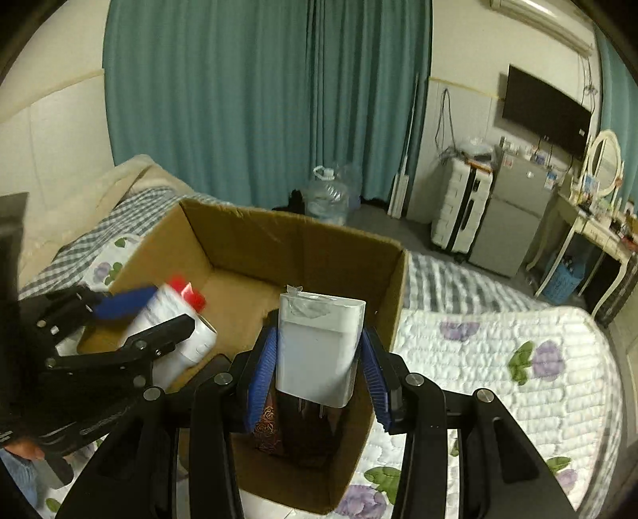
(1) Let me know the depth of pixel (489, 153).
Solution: Pixel (489, 153) sits 42.1 inches from the camera.
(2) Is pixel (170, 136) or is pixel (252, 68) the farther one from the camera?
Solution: Checking pixel (170, 136) against pixel (252, 68), the farther from the camera turns out to be pixel (252, 68).
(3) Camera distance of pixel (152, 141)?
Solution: By my estimate, pixel (152, 141) is 32.3 inches from the camera.
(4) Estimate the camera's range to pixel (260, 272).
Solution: The camera sees pixel (260, 272) at a depth of 10.6 inches.
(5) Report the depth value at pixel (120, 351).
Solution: Pixel (120, 351) sits 3.7 inches from the camera.
